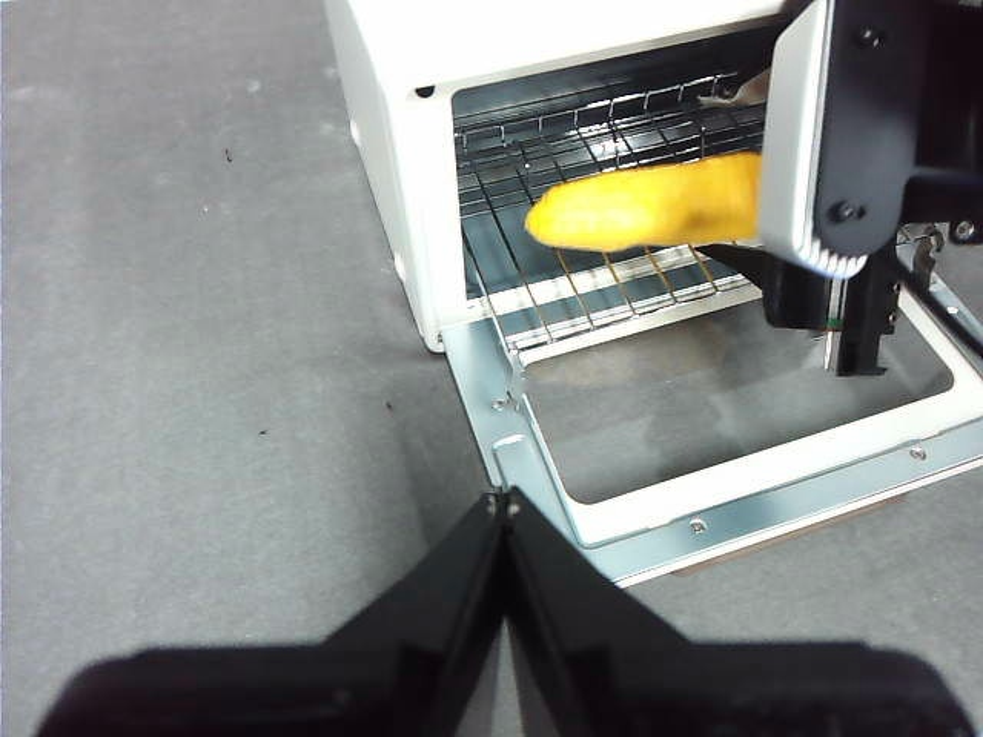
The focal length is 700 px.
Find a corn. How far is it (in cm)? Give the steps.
Location: (701, 200)
Edge pixels: (639, 168), (650, 244)
Span in the image = √((650 − 639)² + (244 − 168)²) = 77 px
Real span ≈ 3.0 cm
Depth = focal length × real span / span in the image = 700 × 3.0 / 77 = 27.3 cm
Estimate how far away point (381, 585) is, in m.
0.353
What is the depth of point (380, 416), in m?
0.404
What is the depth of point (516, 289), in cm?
38.5
